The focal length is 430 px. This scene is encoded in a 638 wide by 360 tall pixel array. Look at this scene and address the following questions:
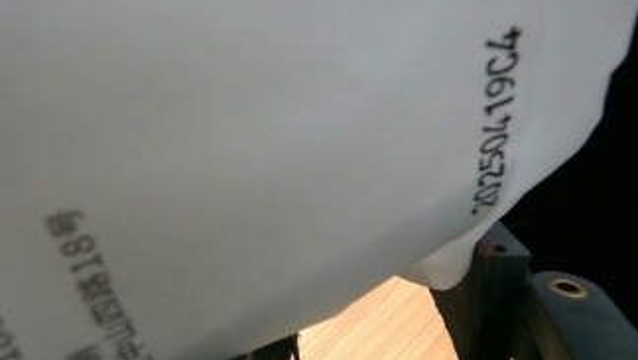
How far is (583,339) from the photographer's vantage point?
0.195 ft

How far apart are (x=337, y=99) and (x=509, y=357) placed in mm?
63

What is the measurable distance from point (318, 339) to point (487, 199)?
220mm

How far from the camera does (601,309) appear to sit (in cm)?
6.6

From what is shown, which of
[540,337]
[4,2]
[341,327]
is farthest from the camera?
[341,327]

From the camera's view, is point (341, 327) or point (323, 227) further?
point (341, 327)

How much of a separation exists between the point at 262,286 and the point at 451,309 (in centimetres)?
4.8

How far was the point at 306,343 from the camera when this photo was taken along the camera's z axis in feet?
0.840

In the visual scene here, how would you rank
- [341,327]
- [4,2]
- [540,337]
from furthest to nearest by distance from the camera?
[341,327] → [540,337] → [4,2]

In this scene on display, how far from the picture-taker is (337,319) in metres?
0.278

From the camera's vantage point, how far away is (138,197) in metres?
0.046

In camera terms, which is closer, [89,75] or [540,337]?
[89,75]

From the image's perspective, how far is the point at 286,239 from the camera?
2.13 inches

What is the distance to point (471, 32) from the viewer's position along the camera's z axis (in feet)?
0.168

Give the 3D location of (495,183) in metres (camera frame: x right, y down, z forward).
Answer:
(0.026, 0.001, 0.063)

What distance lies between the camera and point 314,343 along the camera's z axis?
0.257 meters

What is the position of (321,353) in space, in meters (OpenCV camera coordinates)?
(0.002, 0.104, 0.252)

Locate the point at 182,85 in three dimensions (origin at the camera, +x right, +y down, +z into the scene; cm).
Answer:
(-1.4, -1.0, 4.4)

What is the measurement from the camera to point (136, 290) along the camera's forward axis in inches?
1.99

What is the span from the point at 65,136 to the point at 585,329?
72 millimetres

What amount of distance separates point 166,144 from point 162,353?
2.8 centimetres

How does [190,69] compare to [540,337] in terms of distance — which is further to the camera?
[540,337]

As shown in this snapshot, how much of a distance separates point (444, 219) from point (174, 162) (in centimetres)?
3.9
